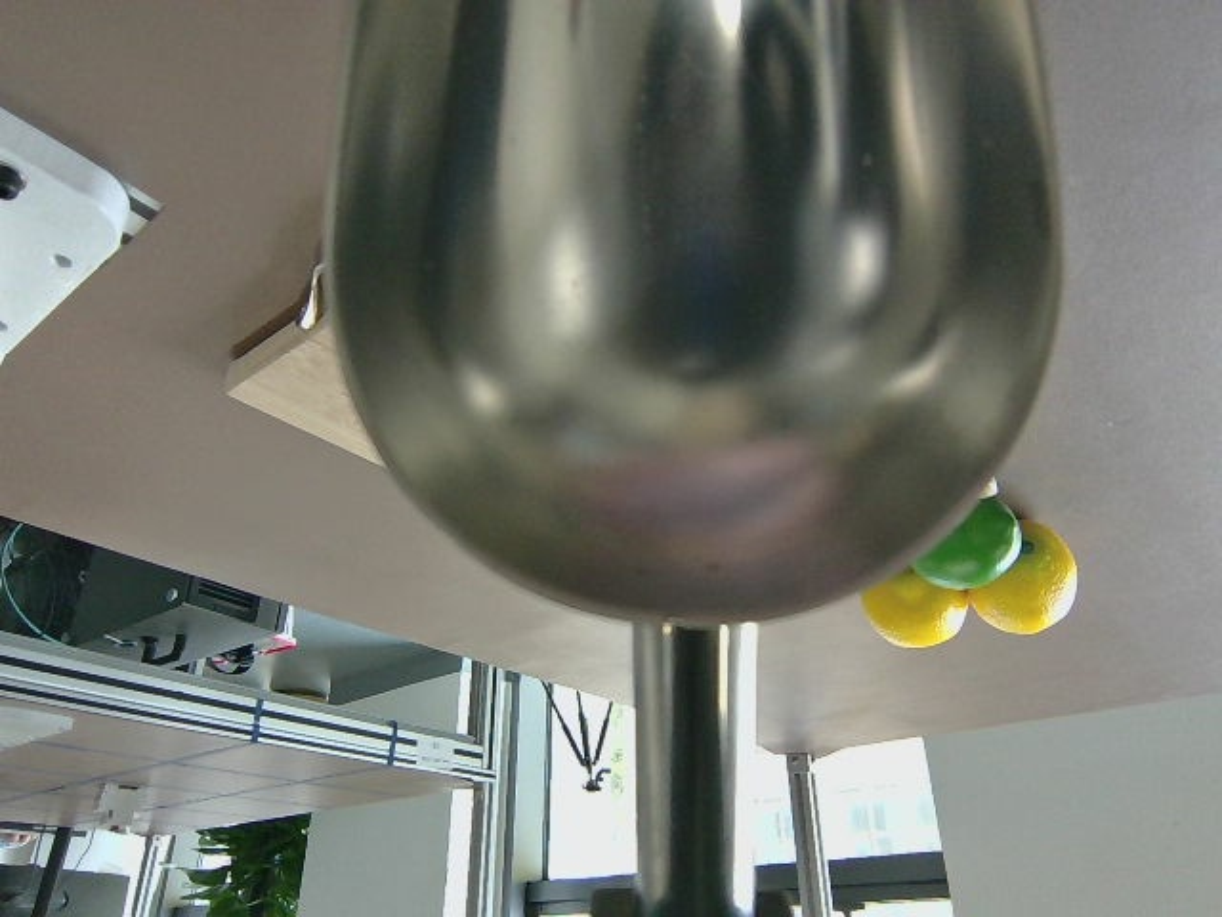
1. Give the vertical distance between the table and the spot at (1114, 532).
It's 0.000 m up.
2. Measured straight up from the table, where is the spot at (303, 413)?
It's 0.018 m up.
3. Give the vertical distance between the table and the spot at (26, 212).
It's 0.015 m up.
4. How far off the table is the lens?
It's 0.232 m up.
